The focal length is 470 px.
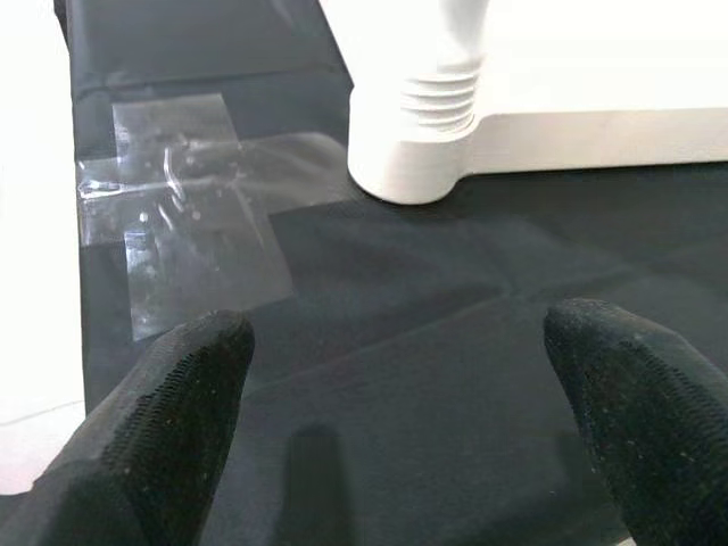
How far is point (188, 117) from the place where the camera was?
9.27 inches

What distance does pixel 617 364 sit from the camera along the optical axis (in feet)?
0.248

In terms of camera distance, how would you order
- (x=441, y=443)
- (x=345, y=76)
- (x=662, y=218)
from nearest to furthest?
(x=441, y=443)
(x=662, y=218)
(x=345, y=76)

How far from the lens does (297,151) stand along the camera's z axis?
22.7cm

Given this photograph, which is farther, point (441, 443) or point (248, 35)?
point (248, 35)

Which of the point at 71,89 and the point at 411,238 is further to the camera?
the point at 71,89

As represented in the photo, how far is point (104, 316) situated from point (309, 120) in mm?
150

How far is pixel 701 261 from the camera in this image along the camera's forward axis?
0.208 meters

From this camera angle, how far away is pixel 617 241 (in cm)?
21.1

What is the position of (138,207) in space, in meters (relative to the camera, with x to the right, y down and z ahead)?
(-0.097, -0.032, 0.190)

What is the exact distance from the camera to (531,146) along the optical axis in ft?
0.726

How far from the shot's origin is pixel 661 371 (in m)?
0.068

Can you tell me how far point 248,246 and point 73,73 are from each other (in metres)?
0.171

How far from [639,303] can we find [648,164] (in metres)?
0.106

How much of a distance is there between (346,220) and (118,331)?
0.321 feet

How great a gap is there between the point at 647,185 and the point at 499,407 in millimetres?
169

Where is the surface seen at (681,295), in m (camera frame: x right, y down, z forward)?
(0.135, 0.005, 0.194)

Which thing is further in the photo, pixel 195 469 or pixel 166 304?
pixel 166 304

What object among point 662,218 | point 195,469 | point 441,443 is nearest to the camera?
point 195,469

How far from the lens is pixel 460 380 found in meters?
0.156

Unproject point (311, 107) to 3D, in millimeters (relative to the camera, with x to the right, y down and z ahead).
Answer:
(-32, -100, 257)

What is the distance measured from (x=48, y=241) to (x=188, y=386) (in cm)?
14.5

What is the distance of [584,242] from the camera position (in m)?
0.208
